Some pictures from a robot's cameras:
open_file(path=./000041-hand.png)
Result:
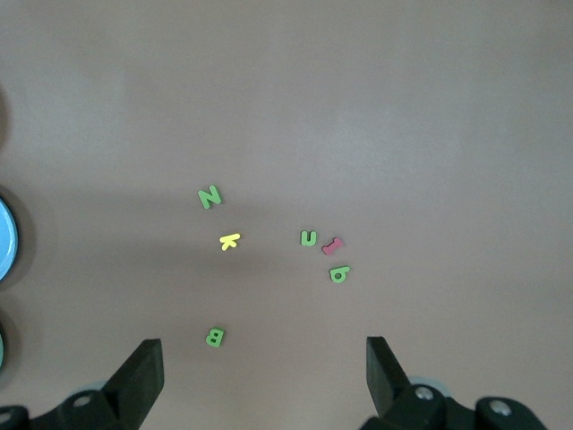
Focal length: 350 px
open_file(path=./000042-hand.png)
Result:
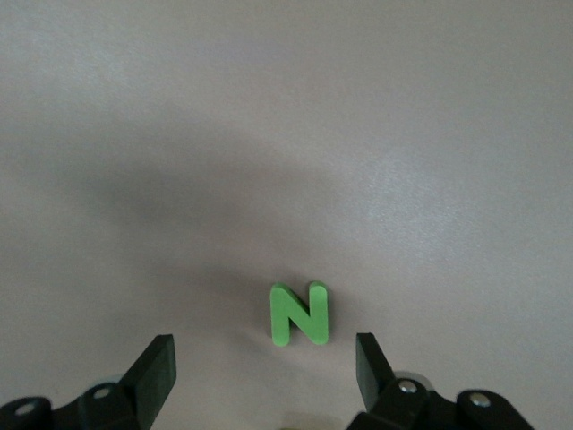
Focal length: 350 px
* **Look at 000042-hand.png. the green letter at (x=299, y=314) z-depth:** 18 centimetres.
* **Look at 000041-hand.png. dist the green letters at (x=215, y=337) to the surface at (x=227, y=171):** 28 centimetres.
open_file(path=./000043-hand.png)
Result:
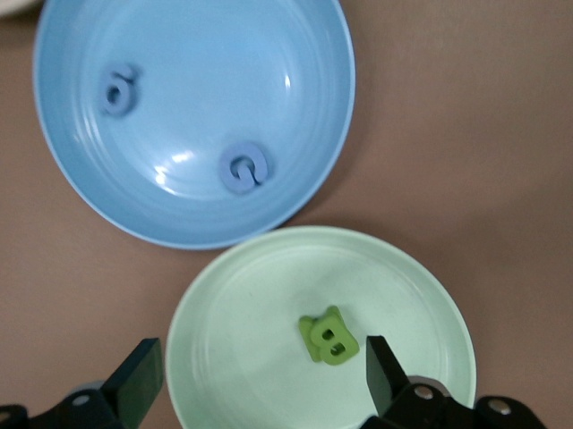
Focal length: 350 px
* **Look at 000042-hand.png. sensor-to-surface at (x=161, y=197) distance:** 18 centimetres.
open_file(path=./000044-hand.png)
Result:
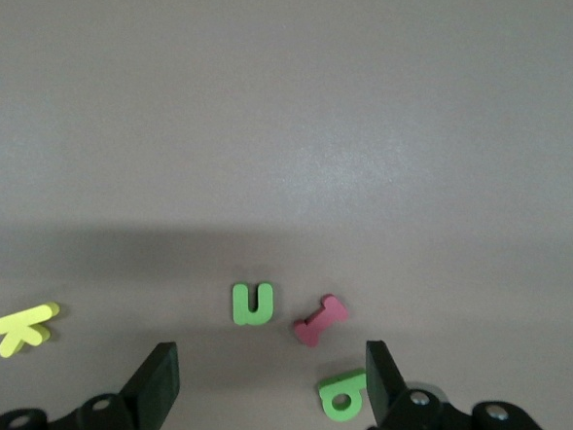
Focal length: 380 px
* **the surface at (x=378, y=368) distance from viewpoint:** 13 centimetres.
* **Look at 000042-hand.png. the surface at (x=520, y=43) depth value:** 17 centimetres.
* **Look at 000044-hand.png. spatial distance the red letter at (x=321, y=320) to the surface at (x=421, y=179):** 10 centimetres.
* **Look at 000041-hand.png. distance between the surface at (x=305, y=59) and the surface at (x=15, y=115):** 47 centimetres.
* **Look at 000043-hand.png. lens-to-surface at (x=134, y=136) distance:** 23 centimetres.
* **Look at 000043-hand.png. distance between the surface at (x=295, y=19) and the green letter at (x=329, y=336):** 20 centimetres.
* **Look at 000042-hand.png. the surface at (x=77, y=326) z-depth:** 19 centimetres.
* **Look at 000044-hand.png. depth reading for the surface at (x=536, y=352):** 23 centimetres.
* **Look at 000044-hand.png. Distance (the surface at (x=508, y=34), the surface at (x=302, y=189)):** 16 centimetres.
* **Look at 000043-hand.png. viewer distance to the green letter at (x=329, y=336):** 23 centimetres.
